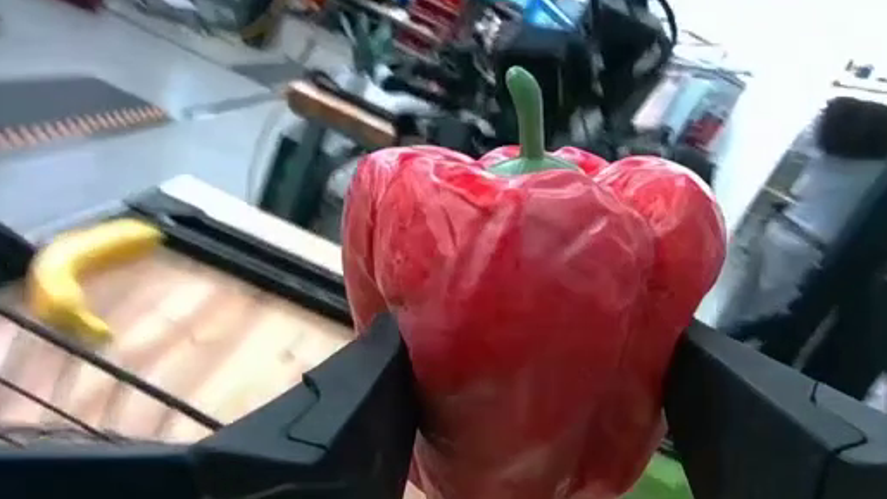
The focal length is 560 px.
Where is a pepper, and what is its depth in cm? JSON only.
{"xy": [535, 254], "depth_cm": 7.9}
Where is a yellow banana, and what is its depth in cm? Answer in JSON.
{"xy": [94, 247], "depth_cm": 52.3}
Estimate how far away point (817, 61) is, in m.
4.793
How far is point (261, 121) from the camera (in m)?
3.986
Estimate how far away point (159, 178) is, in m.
2.624
